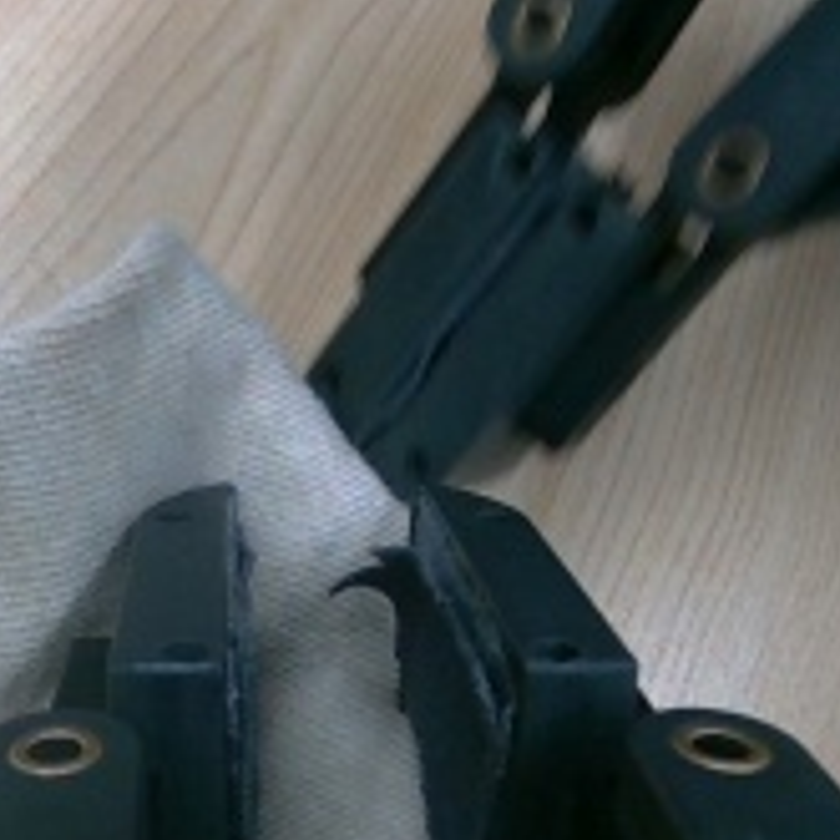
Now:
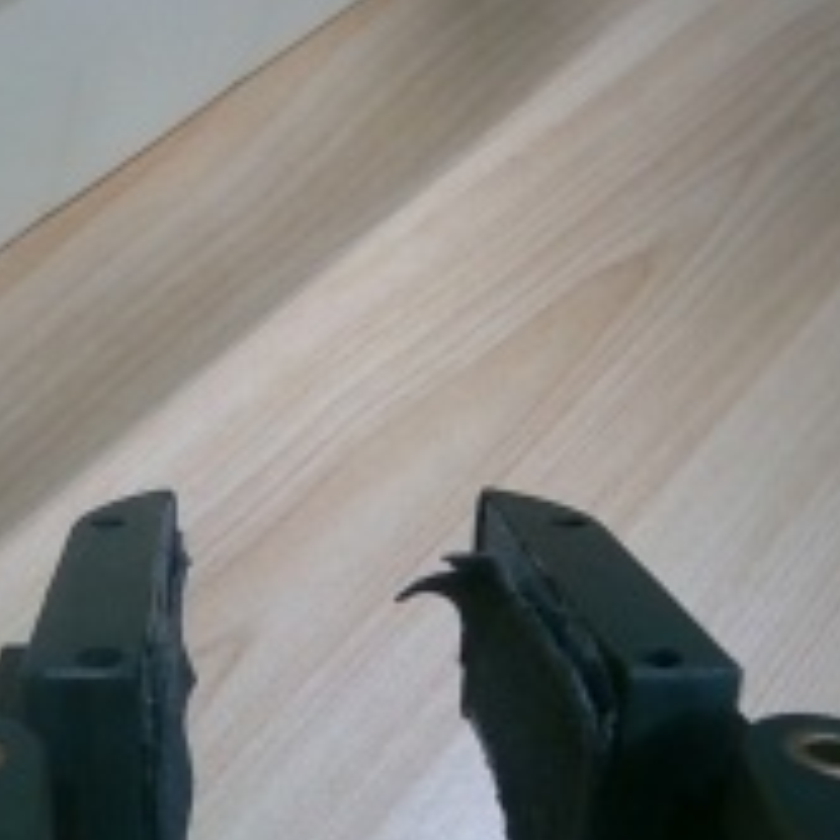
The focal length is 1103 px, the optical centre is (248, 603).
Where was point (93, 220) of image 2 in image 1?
out of view
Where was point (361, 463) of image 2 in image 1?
out of view
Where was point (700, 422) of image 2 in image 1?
hidden
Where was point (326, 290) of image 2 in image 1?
out of view
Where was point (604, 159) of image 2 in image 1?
out of view
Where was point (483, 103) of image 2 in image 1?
out of view
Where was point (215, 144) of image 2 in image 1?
out of view
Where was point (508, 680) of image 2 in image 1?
on the gripper
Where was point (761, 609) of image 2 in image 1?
out of view
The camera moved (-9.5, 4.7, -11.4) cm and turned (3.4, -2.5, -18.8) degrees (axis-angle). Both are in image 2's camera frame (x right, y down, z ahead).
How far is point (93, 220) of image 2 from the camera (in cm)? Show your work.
Same point in image 1: out of view, so can't triangulate
Depth ≈ 22.6 cm
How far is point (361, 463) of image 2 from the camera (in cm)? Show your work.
Same point in image 1: out of view, so can't triangulate
Depth ≈ 22.5 cm
